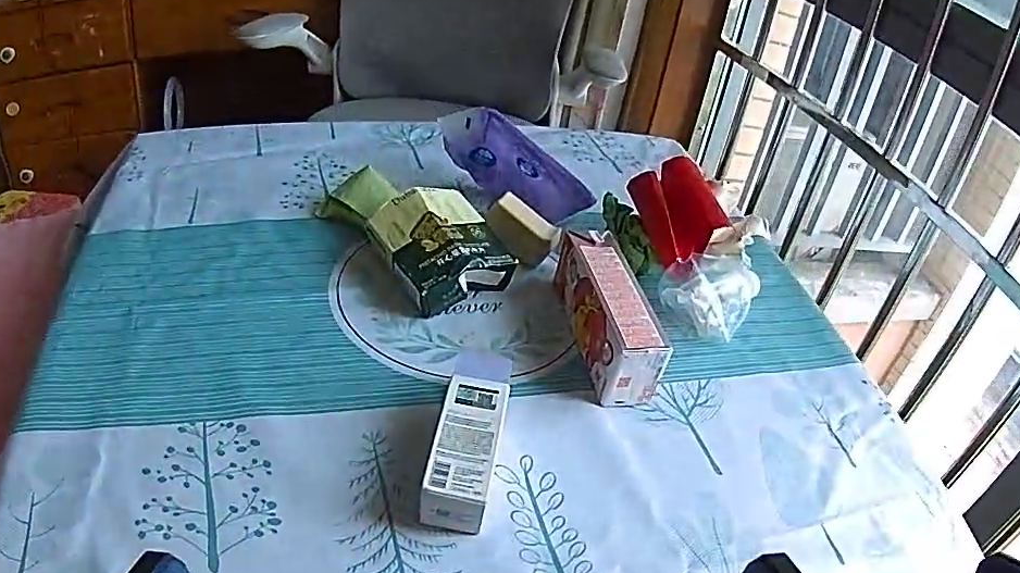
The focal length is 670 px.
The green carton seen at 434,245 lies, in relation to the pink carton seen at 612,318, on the left side of it in the image.
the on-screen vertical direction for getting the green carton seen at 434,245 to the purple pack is up
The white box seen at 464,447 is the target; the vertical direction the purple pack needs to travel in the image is down.
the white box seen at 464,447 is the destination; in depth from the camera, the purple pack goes closer
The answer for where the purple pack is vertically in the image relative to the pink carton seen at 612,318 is up.
